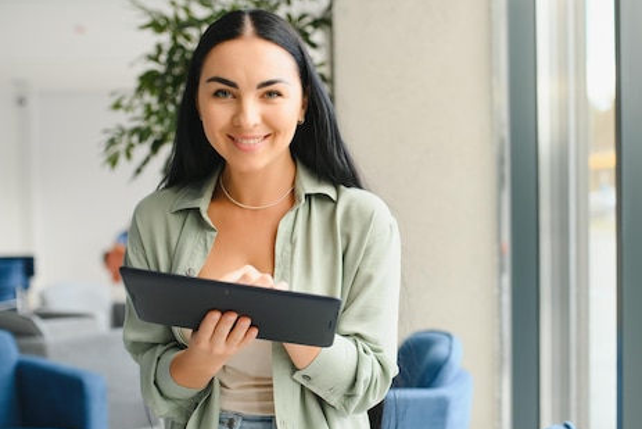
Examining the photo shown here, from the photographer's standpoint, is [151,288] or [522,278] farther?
[522,278]

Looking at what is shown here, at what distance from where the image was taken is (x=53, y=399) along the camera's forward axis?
4082mm

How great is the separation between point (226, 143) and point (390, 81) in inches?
101

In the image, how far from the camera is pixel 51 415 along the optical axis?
4095 mm

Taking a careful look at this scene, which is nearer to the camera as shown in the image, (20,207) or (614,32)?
(614,32)

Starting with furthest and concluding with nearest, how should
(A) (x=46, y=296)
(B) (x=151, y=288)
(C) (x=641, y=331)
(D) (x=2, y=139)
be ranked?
(D) (x=2, y=139) → (A) (x=46, y=296) → (C) (x=641, y=331) → (B) (x=151, y=288)

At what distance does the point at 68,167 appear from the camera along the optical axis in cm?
1610

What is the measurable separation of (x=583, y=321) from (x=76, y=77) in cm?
1260

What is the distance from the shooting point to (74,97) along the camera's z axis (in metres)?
16.2

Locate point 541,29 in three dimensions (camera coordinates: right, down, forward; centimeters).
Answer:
(85, -71, 367)

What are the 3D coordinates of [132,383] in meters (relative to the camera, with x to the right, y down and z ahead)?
(-1.03, 0.93, 5.25)

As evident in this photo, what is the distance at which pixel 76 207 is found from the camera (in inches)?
638

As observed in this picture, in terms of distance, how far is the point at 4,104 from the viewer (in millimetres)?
15198

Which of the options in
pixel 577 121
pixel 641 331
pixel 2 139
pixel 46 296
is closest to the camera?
pixel 641 331

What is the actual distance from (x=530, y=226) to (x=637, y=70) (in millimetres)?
1174

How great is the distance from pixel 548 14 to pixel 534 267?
0.97m

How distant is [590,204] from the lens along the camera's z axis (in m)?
3.37

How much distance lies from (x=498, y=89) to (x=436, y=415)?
147 cm

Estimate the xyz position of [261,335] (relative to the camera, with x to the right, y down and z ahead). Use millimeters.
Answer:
(-84, 169, 1337)

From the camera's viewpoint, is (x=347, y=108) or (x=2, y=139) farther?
(x=2, y=139)

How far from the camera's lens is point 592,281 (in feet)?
11.1

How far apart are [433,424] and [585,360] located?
2.80 ft

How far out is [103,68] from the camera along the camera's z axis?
14176 millimetres
